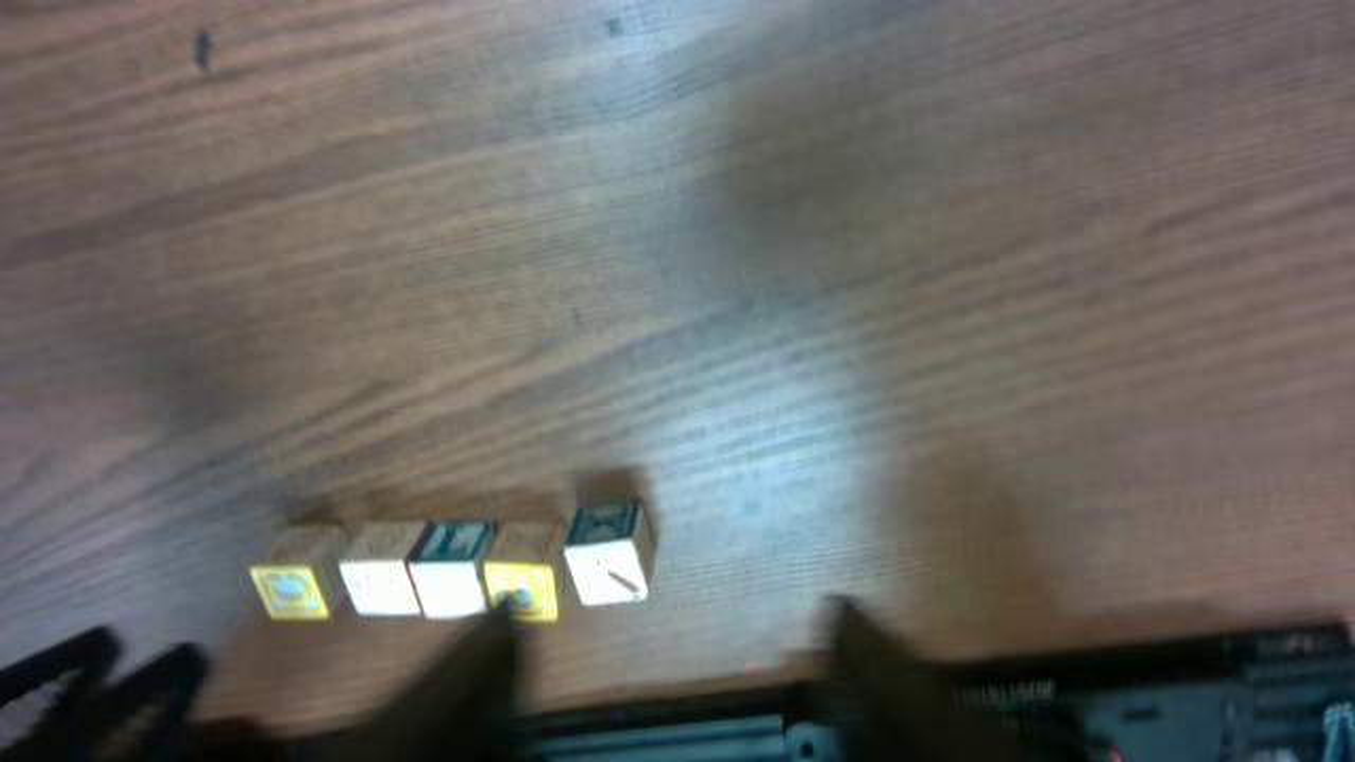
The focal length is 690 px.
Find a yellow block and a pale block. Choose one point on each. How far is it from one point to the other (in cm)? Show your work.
Yellow block: at (519, 583), depth ≈ 29.1 cm
Pale block: at (373, 570), depth ≈ 29.6 cm
Offset across the image ≈ 6.4 cm
Depth offset = 29.6 − 29.1 = 0.5 cm
Straight-line distance = √(offset across the image² + depth offset²) = √(6.4² + 0.5²) = 6.4 cm
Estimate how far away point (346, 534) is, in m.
0.326
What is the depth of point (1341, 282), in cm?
23.5
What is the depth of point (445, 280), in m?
0.265
